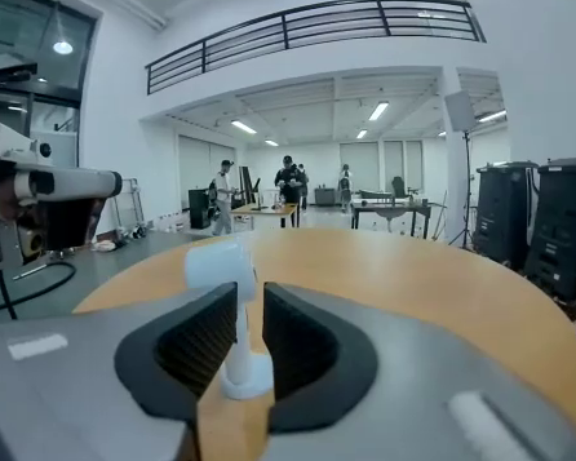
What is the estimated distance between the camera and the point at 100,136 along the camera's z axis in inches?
76.36

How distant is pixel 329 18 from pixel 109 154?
3939 mm

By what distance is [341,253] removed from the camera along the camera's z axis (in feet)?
1.913

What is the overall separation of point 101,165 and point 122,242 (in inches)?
50.80

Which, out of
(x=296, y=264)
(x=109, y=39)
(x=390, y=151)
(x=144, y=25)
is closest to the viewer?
(x=296, y=264)

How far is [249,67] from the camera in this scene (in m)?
1.953

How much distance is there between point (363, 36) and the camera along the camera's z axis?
1661mm

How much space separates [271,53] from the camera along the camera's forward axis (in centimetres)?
184.5

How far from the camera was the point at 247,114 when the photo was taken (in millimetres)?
3226

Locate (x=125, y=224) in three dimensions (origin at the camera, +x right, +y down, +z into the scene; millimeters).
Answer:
(-2768, 4, 2696)

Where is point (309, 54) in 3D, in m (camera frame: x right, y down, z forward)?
(0.346, -2.057, 1.775)

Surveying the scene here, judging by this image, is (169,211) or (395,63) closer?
(395,63)

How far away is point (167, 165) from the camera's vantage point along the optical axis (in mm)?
3477

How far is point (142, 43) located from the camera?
1953 millimetres

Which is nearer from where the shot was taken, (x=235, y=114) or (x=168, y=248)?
(x=168, y=248)

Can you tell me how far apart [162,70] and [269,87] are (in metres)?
2.257

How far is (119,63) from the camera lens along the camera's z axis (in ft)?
5.755

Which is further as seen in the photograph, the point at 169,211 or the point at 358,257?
the point at 169,211

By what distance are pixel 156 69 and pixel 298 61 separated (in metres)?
2.745

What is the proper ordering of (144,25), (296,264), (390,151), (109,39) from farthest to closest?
(390,151)
(144,25)
(109,39)
(296,264)

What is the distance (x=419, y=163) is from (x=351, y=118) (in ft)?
8.924

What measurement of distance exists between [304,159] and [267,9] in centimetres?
405.7

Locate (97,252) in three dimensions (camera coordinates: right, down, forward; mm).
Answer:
(-2533, 436, 1941)
